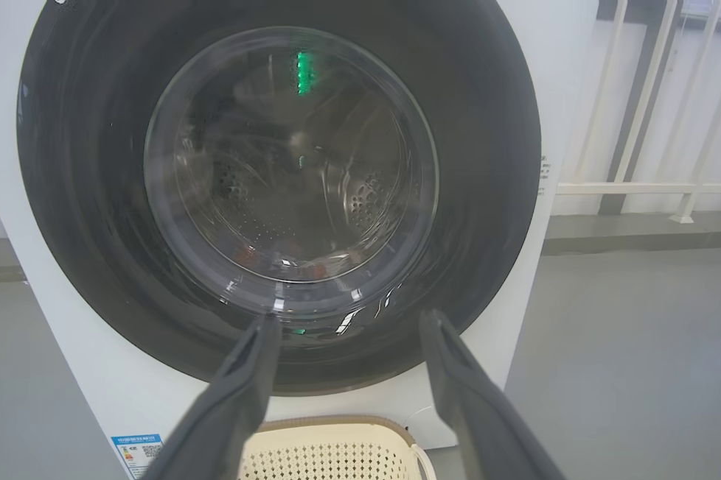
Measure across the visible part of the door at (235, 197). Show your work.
Real size ≈ 46.6 cm
Edge pixels: (29, 197), (535, 197)
Size in the image = 535 - 29 = 506 px
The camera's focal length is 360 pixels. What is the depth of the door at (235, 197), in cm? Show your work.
Depth = focal length × real size / size in the image = 360 × 46.6 / 506 = 33.2 cm
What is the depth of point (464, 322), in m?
0.42
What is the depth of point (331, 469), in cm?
52.1
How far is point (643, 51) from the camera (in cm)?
104.7
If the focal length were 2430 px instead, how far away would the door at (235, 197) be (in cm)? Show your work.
Depth = focal length × real size / size in the image = 2430 × 46.6 / 506 = 223.8 cm
